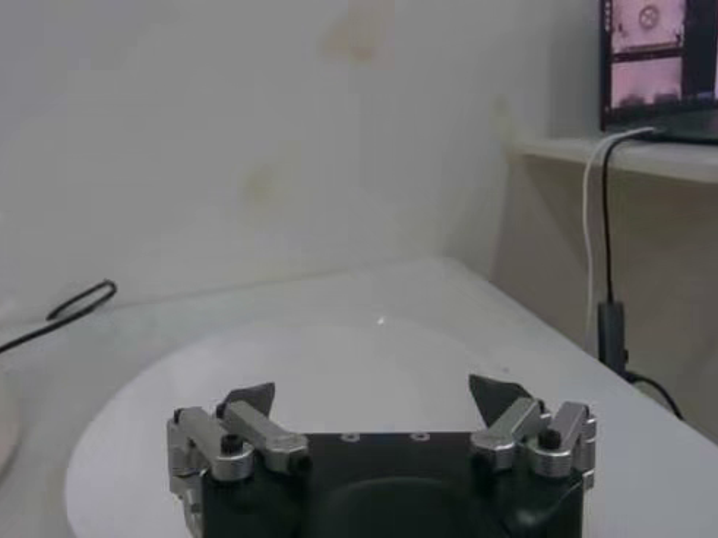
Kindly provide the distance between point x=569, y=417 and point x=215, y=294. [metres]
0.595
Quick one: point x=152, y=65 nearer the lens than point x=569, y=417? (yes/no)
No
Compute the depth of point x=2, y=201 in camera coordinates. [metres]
0.613
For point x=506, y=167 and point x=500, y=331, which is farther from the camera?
point x=506, y=167
